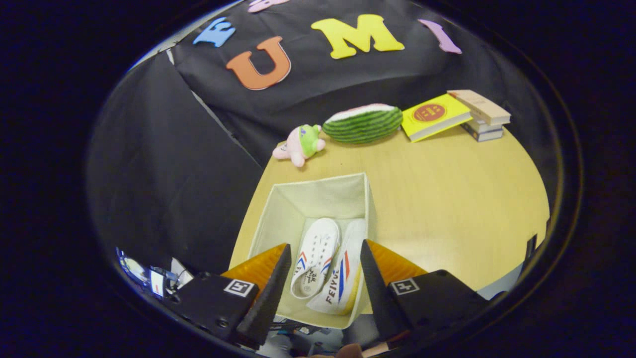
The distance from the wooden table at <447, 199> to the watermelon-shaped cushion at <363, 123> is 367 millimetres.
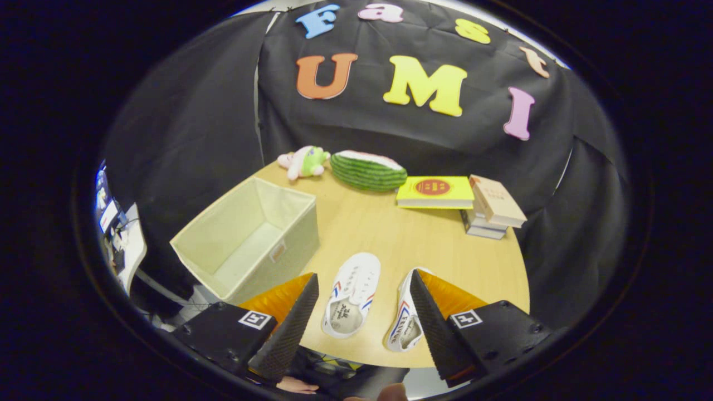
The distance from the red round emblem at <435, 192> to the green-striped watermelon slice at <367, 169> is 249 millimetres.
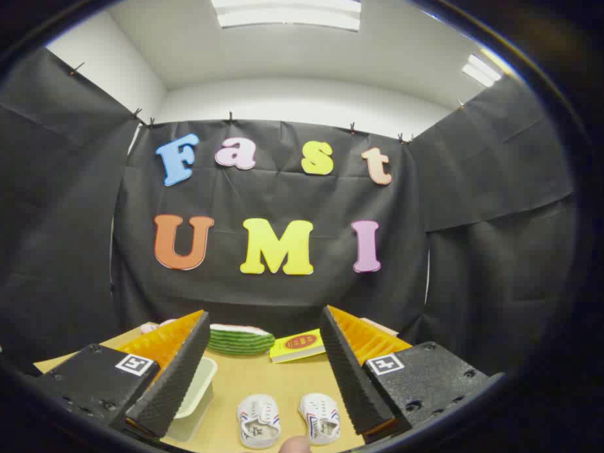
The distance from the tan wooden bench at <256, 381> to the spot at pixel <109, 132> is 1500 millimetres.
